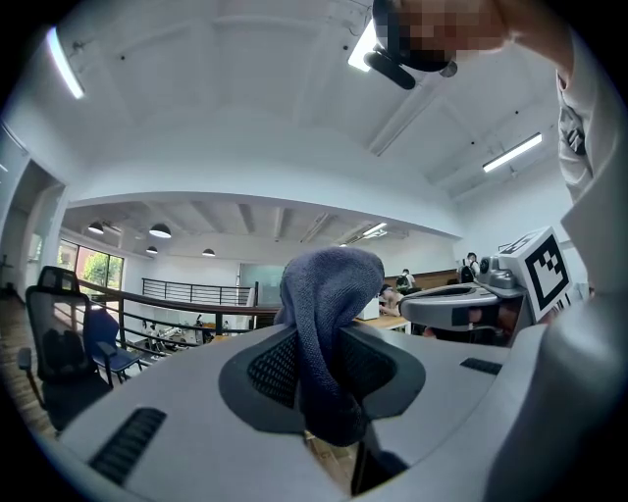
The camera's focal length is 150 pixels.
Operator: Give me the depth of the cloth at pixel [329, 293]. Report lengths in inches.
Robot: 3.6 inches
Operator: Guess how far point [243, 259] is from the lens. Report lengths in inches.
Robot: 257.6 inches
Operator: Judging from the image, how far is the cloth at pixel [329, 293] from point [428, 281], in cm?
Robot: 519.9 centimeters
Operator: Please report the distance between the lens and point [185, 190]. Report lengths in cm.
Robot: 125.4 centimeters
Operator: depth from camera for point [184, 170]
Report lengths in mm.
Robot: 1293 millimeters
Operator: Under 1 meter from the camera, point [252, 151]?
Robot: no
